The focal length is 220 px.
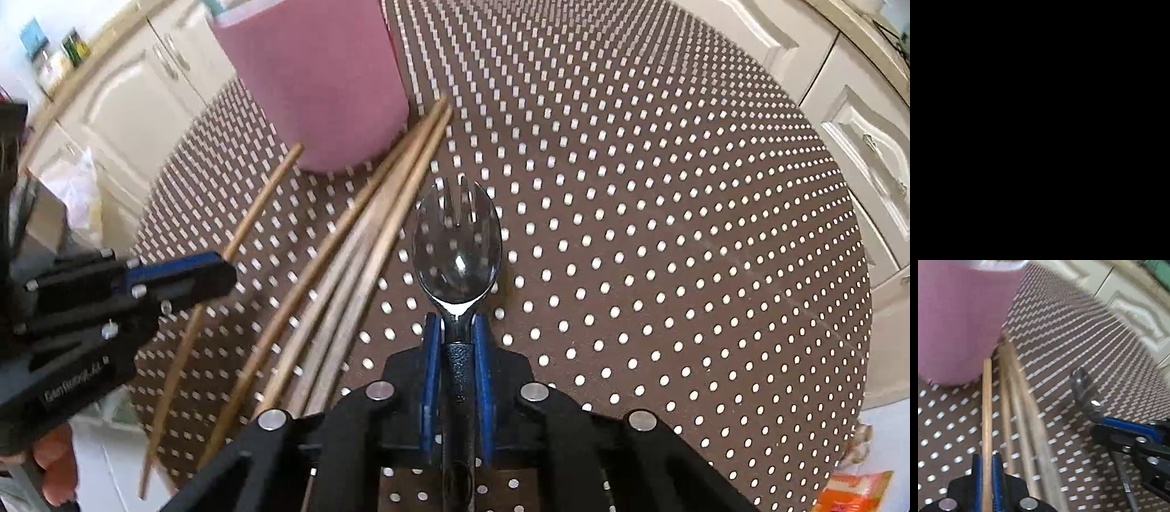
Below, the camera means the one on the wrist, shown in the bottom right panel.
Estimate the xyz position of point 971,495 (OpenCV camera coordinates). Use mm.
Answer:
(-28, 46, 80)

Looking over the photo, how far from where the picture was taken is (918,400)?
149 millimetres

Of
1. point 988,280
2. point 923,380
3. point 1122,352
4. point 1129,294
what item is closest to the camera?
point 988,280

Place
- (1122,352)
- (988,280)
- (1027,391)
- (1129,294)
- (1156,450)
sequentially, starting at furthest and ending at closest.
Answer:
(1129,294) > (1122,352) > (1027,391) > (1156,450) > (988,280)

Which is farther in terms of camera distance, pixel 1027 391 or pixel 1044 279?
pixel 1044 279

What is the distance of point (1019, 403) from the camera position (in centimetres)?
18.8

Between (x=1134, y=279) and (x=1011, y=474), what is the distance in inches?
29.57

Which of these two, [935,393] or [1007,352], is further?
[1007,352]

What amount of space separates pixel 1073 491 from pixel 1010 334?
17.4 centimetres

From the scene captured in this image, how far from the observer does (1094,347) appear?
1.030 feet

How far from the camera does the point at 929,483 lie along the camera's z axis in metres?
0.120

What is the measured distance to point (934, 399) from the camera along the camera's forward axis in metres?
0.156

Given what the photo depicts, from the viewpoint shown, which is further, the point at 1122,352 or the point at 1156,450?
the point at 1122,352

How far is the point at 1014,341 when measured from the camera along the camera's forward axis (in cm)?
23.8

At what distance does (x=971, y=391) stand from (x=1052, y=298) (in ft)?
0.796

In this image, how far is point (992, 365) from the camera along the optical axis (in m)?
0.203

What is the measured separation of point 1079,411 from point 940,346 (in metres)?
0.147

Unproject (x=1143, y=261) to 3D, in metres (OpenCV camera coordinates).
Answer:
(0.526, -0.595, 0.879)

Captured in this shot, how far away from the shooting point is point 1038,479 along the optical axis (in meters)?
0.158

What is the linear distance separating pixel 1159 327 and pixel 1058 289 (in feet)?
1.898

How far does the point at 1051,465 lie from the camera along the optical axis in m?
0.169

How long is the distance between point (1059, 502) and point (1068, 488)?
1.7cm

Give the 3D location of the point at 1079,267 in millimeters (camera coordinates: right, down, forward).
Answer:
(143, -396, 670)
